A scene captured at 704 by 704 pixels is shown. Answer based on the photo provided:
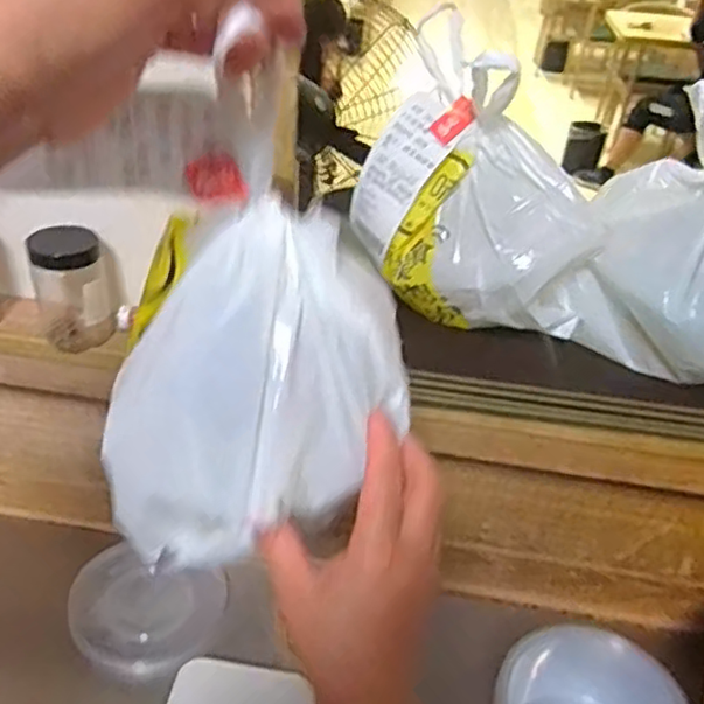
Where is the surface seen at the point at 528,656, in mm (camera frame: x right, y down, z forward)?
(171, 297, 687)

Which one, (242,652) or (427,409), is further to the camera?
(242,652)

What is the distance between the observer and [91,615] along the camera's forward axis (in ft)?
2.464

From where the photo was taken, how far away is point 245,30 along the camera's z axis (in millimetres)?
282

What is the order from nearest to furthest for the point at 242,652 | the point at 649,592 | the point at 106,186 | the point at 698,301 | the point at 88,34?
the point at 88,34 → the point at 106,186 → the point at 698,301 → the point at 242,652 → the point at 649,592

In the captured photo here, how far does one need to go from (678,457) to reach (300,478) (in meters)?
0.397

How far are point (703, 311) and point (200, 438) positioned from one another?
0.395m

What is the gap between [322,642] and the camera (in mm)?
339

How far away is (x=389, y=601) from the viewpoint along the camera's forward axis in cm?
34.2

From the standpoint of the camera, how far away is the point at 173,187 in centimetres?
34.4

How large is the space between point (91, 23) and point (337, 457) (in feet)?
0.709

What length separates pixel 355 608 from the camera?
13.31 inches

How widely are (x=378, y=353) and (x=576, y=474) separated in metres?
0.347

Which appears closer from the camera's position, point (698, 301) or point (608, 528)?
point (698, 301)

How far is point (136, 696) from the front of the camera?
2.261ft

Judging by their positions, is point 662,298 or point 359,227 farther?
point 359,227

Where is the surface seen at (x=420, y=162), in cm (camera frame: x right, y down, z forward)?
(5.2, -14.4, 57.7)

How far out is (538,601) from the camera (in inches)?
32.29

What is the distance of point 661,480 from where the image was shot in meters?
0.632

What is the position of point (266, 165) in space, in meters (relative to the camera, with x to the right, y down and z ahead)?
(-0.038, -0.081, 0.326)

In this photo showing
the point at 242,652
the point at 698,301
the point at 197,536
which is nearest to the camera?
the point at 197,536

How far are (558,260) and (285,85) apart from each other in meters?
0.324

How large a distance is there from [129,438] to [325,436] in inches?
3.83
